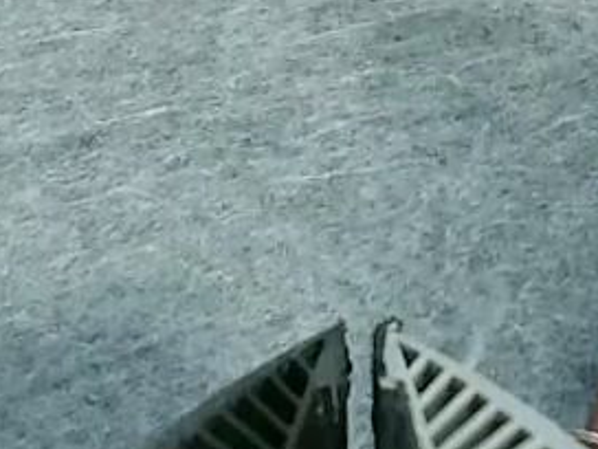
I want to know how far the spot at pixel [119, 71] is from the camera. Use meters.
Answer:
0.216
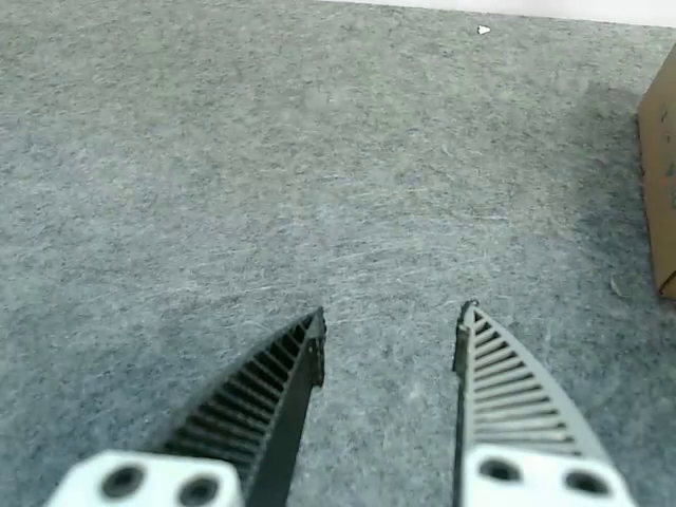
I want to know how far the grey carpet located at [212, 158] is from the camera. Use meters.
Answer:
0.276
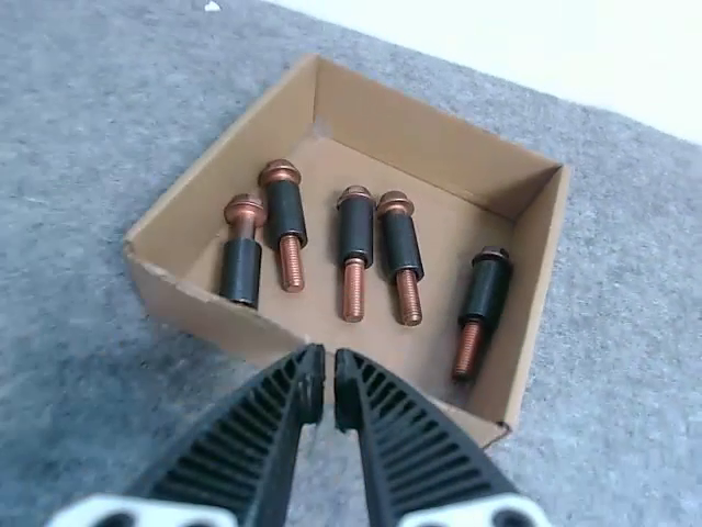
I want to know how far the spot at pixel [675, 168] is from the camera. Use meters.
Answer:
0.379
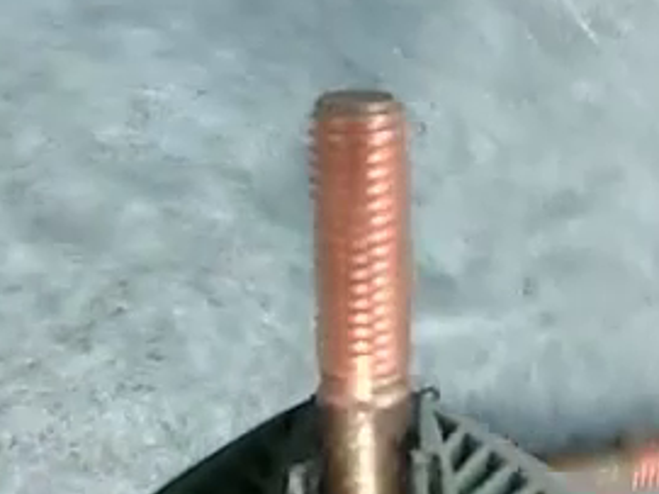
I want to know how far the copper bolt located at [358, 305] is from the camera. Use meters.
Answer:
0.118
